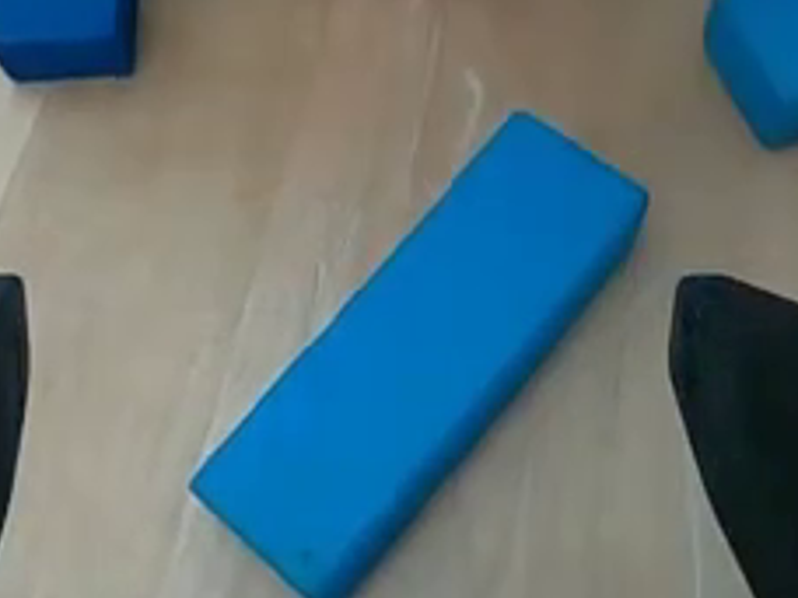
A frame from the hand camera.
Q: Checking: how far is the blue bar near x=425, y=351 from my camera right now?
A: 16.0 cm
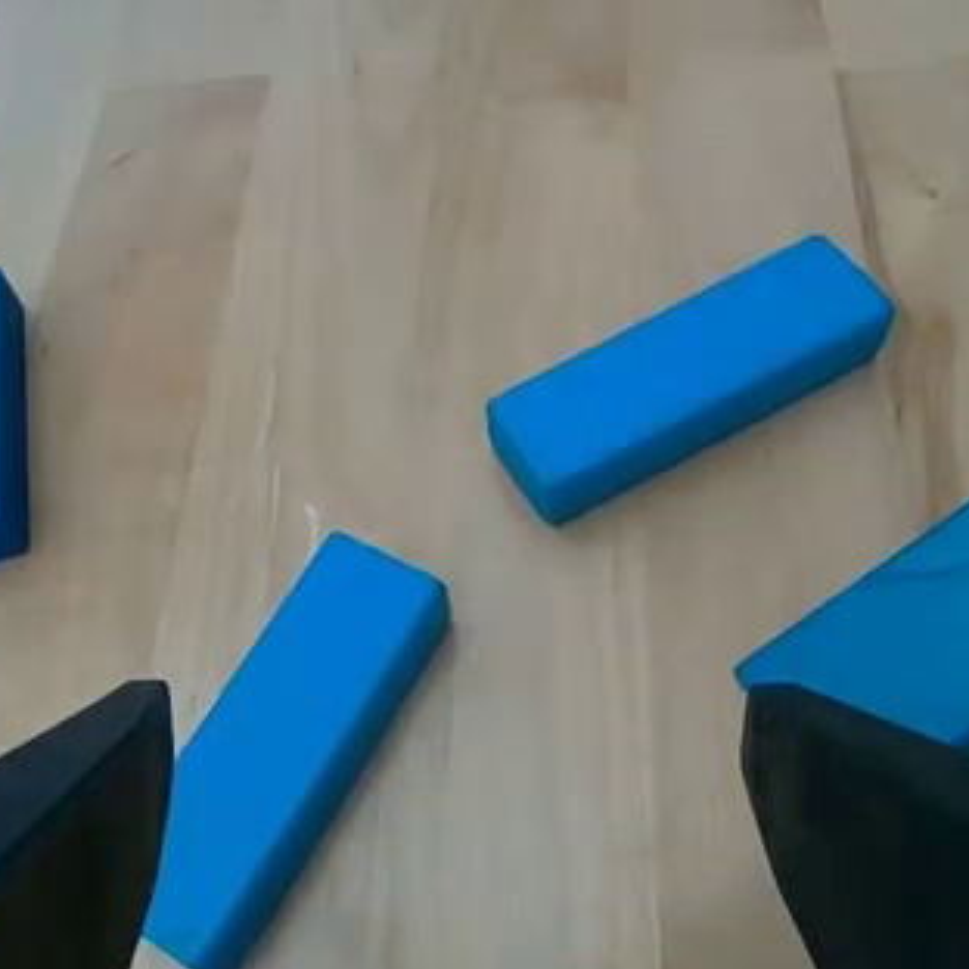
Q: Checking: how far is the blue bar near x=309, y=750 from my camera right now?
A: 16.6 cm
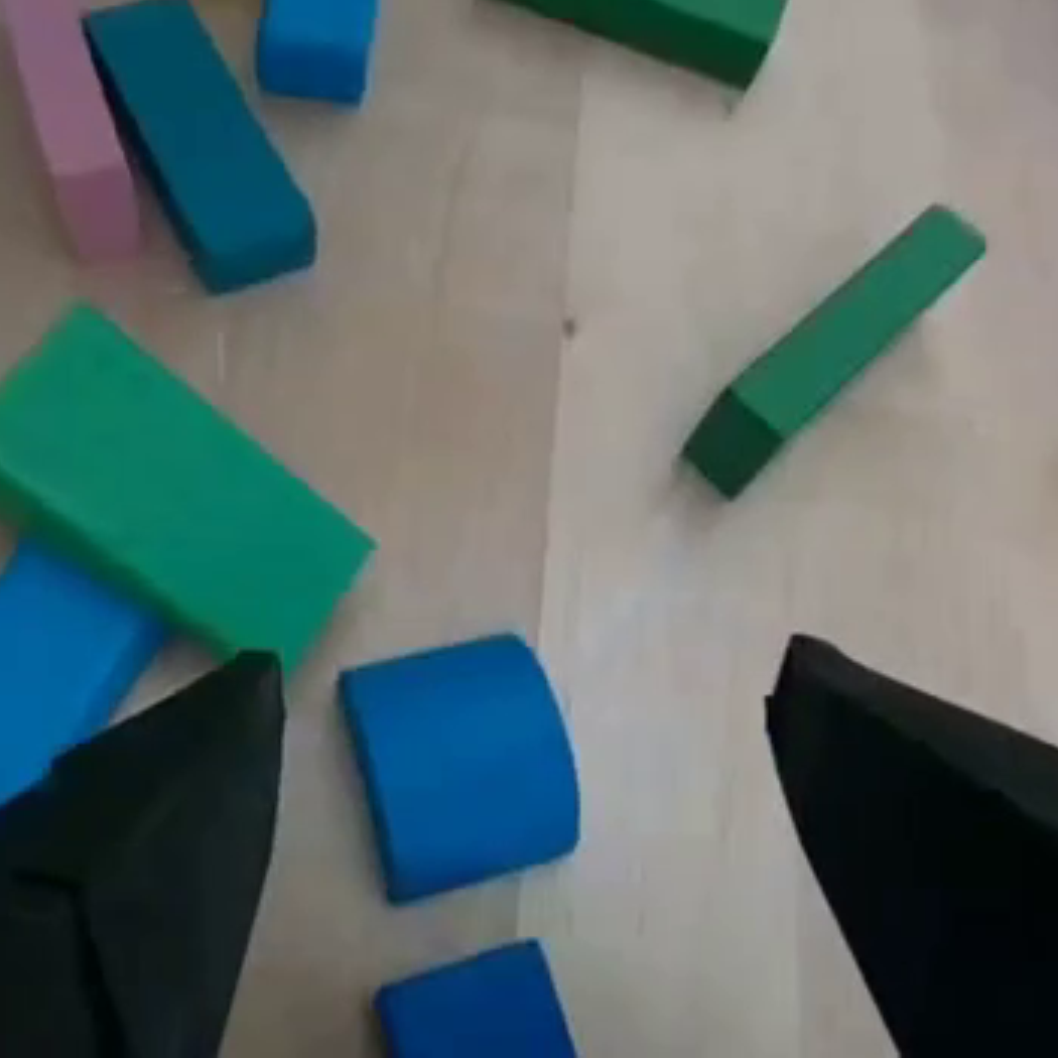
Q: Checking: how far is the flat green block near x=161, y=485 from my camera right now?
A: 14.8 cm
